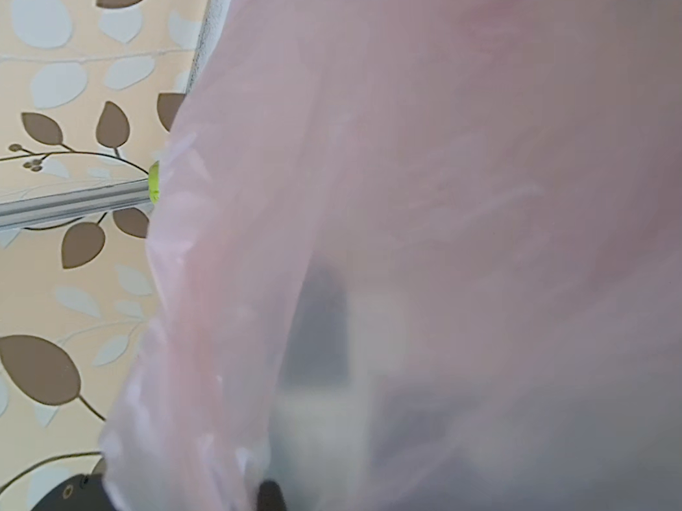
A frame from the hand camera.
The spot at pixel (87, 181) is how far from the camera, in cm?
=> 71.0 centimetres
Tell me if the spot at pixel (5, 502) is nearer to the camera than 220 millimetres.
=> No
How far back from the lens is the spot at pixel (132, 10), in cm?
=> 48.1 centimetres
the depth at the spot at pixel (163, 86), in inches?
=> 24.1 inches
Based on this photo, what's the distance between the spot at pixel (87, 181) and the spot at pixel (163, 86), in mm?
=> 242 millimetres
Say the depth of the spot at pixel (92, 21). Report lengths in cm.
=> 46.6 centimetres
